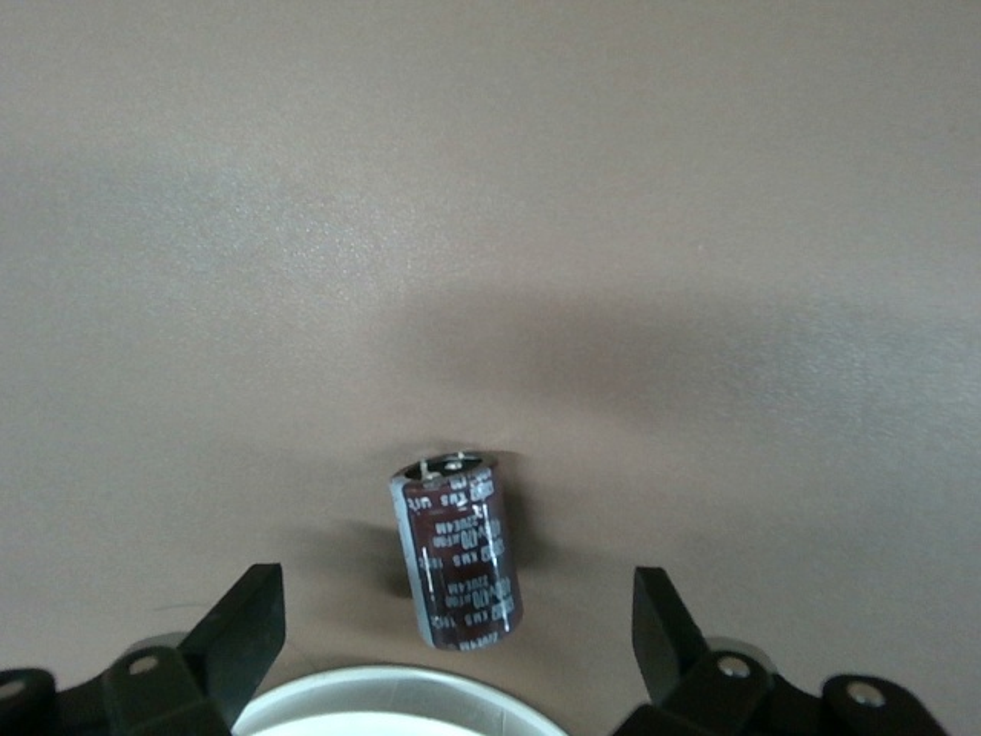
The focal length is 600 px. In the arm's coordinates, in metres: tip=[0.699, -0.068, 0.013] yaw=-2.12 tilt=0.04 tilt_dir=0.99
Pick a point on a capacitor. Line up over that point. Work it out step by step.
Capacitor: pixel (448, 497)
Spot straight below the gripper: (458, 599)
Error right in the picture ~ -0.001 m
Error up in the picture ~ 0.032 m
Picture right, in the arm's axes = (cos(yaw), sin(yaw)) = (cos(-2.12), sin(-2.12)) = (-0.522, -0.853)
Picture up, in the arm's axes = (-sin(yaw), cos(yaw)) = (0.853, -0.522)
Move = error right * picture right + error up * picture up = -0.001 * (-0.522, -0.853) + 0.032 * (0.853, -0.522) = (0.028, -0.016) m
Target = tip + move = (0.699, -0.068) + (0.028, -0.016) = (0.727, -0.084) m
Distance to move = sqrt(0.028**2 + (-0.016)**2) = 0.032 m
Lined up before moving (within 0.02 m)? 0.032 >= 0.02, so no
